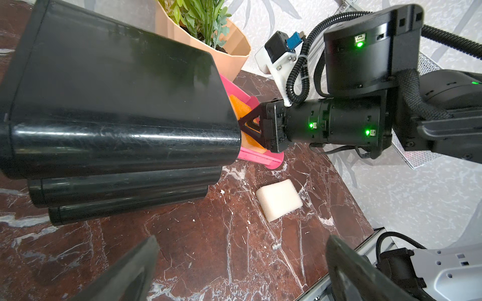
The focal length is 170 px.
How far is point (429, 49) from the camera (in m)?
0.513
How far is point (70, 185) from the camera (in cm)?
15.6
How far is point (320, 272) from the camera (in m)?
0.376
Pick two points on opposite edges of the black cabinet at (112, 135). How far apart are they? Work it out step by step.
Actual span ≈ 22.5 cm
Opposite edges: (84, 216), (150, 32)
Span in pixels = √((150 − 84)² + (216 − 32)²) = 195 px
